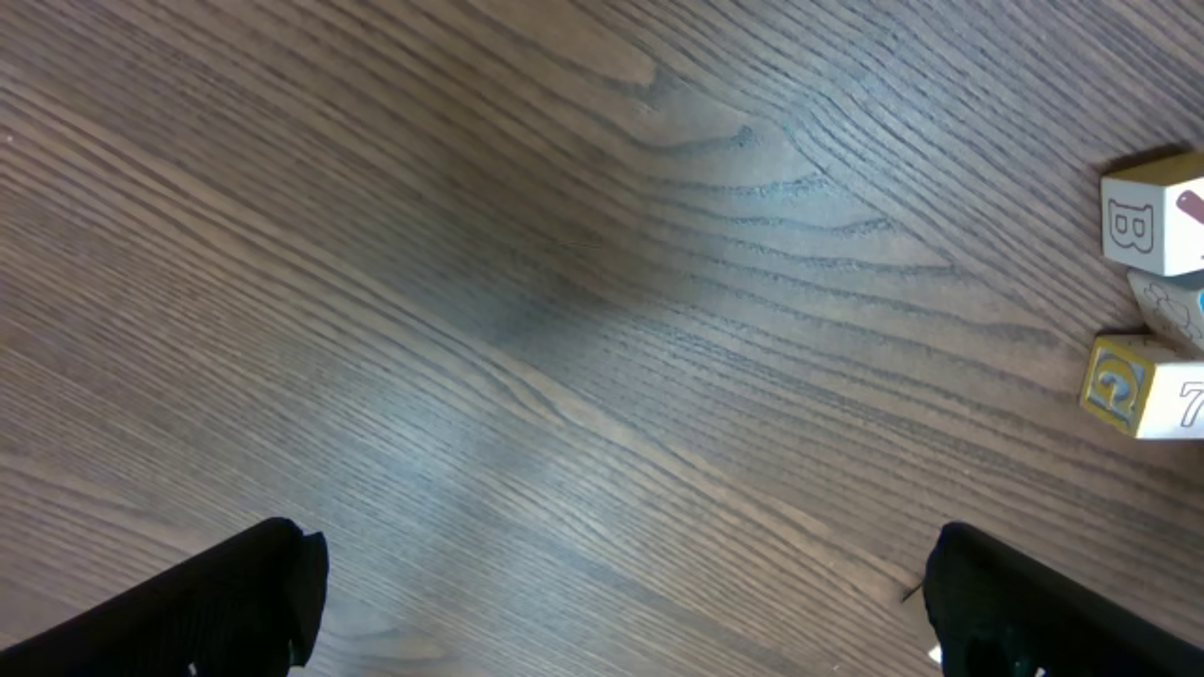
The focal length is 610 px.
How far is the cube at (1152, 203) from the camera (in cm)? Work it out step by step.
True span ~ 3.7 cm
Opposite edges: (1152, 162), (1152, 271)
Span in pixels = 271 - 162 = 109 px
Distance from the camera = focal length * true span / span in pixels = 610 * 3.7 / 109 = 20.7 cm
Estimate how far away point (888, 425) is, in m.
0.254
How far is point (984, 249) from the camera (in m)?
0.226
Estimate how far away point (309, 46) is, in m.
0.211
